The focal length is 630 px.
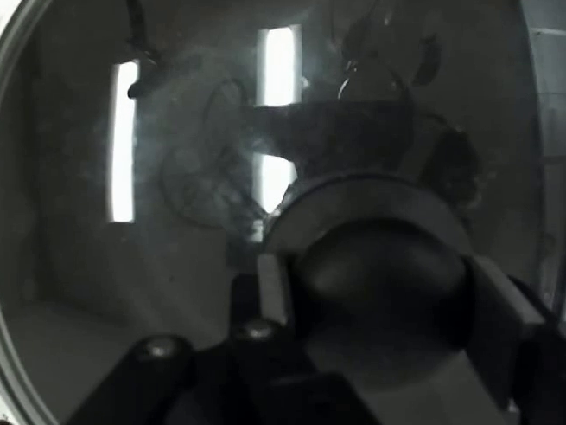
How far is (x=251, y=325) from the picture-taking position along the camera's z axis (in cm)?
12.6

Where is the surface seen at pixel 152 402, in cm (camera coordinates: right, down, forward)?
(-2.1, 3.1, 10.1)

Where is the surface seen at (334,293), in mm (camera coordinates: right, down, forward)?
(12, 19, 149)

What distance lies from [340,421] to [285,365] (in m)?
0.02

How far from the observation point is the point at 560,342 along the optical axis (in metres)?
0.12

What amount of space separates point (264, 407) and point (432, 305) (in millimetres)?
64

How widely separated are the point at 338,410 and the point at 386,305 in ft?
0.18

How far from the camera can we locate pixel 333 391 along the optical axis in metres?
0.10

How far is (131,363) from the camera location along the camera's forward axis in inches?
4.38

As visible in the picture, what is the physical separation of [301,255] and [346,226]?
0.044 ft

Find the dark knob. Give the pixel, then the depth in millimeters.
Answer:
(382, 267), 148 millimeters

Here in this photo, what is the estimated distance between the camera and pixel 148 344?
4.58 inches

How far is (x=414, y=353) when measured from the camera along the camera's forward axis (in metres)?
0.15

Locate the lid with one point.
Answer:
(116, 275)

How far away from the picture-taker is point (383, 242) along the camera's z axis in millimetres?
149

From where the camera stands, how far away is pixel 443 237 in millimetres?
156
